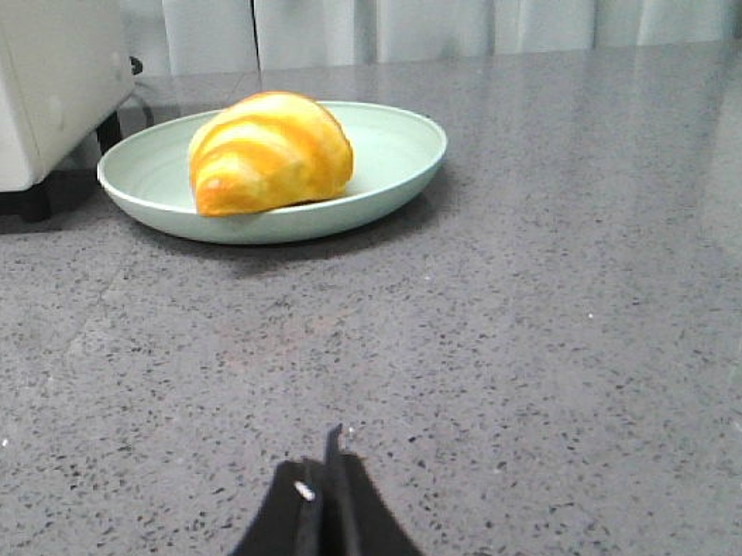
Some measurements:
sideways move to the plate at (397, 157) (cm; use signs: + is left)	-4.9
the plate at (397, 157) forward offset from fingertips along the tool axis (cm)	33.2
